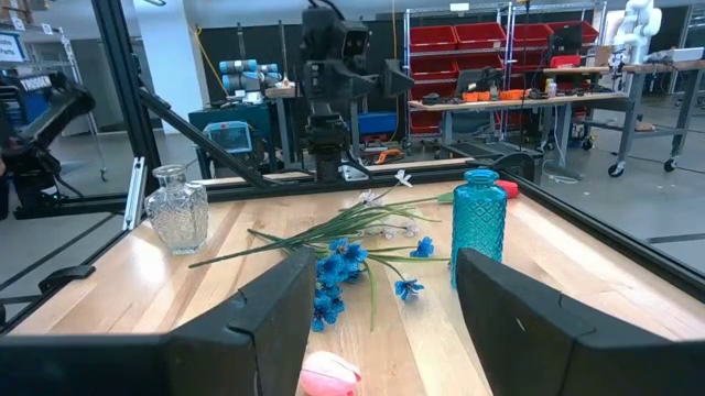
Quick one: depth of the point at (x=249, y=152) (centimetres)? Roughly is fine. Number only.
228
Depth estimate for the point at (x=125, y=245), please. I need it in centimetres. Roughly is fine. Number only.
56
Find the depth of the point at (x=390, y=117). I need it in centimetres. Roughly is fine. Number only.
414
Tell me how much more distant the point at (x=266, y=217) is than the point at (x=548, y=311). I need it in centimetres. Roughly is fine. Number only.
57
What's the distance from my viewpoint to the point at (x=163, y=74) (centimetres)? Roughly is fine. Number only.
444
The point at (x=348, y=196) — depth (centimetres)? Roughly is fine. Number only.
71
